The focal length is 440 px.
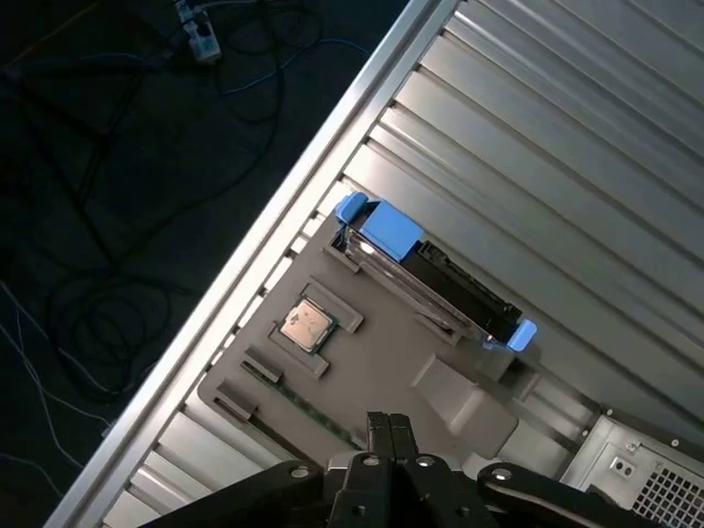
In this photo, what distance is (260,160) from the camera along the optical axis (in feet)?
3.869

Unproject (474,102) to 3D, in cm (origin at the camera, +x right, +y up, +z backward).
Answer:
(10.8, 14.6, -38.1)

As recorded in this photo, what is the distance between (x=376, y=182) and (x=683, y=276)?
0.931 ft

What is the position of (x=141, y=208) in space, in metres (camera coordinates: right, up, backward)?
(-0.568, 0.164, -1.168)

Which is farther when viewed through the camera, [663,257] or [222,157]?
[222,157]

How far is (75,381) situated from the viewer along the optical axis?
1.165 metres

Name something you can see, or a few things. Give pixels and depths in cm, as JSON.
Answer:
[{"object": "processor chip", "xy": [307, 325], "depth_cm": 35.1}, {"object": "grey holder plate", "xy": [462, 395], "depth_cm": 24.5}, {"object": "disk", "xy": [441, 279], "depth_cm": 22.0}]

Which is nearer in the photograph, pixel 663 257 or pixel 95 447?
pixel 663 257

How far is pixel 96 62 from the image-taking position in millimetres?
1047

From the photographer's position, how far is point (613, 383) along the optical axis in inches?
14.78

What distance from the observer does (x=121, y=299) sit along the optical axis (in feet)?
3.820

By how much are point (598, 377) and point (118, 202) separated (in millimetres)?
1190

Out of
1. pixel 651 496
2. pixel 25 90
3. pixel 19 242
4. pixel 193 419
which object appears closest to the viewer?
pixel 651 496

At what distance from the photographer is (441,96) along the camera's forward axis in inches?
14.97

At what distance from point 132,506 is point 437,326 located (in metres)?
0.296

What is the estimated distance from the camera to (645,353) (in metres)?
0.377

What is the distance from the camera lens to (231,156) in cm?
117.8

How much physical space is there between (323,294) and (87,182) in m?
1.095
